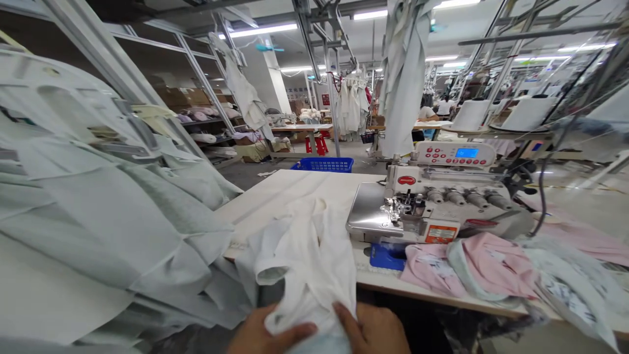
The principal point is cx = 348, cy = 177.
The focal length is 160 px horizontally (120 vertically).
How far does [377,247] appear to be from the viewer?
0.374 metres

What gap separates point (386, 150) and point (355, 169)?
5.812ft

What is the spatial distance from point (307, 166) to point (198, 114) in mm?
2797

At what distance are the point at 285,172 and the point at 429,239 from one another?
2.310 ft

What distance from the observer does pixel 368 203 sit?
388mm

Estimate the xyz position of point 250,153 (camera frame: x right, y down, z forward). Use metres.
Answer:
(-1.819, -0.595, 2.922)

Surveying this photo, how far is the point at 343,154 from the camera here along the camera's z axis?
328.2cm

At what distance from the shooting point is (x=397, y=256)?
1.264 ft

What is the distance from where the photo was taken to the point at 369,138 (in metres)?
2.410

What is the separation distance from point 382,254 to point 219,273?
39.1cm

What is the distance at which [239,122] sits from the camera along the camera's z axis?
12.770ft

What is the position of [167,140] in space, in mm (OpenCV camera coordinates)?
(-502, -133, 433)

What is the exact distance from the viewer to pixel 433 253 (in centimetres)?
33.2

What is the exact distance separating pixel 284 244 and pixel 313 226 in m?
0.084

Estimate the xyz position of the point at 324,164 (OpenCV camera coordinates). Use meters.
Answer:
(-0.343, -0.241, 2.277)

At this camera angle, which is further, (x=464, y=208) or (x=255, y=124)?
(x=255, y=124)

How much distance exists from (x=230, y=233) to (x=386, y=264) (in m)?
0.359

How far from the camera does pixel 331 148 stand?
11.960 ft

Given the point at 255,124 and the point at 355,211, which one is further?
the point at 255,124

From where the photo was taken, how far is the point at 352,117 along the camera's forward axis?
253.8cm

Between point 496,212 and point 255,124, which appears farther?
point 255,124
